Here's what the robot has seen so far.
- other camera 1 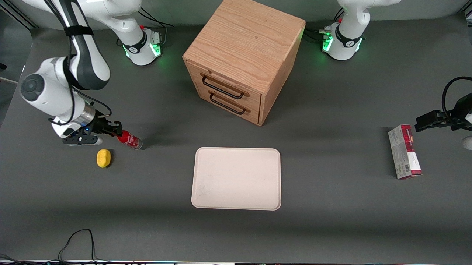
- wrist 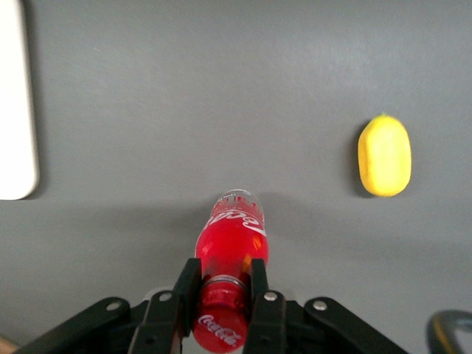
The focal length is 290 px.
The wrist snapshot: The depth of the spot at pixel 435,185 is 32.9 cm.
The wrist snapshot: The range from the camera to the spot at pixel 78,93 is 34.5 cm.
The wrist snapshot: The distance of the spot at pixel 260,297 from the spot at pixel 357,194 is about 26.6 cm.
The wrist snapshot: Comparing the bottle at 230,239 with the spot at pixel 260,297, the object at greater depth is the bottle at 230,239.
